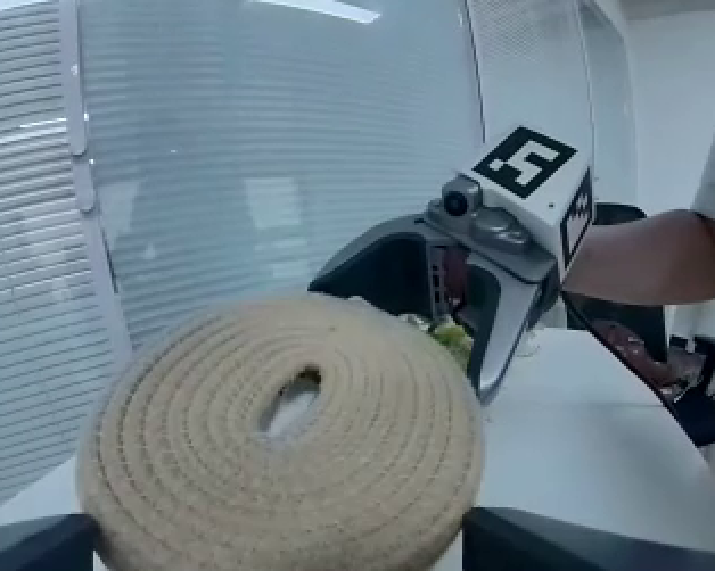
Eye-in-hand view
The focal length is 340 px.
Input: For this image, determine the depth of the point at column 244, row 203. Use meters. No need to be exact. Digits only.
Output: 0.66
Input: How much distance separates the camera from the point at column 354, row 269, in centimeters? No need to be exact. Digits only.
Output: 27
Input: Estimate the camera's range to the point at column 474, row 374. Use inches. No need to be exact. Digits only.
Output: 7
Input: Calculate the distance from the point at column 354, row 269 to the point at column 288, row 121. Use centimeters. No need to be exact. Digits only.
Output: 55
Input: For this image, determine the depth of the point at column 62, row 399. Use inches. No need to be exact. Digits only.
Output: 19
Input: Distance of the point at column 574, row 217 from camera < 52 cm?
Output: yes
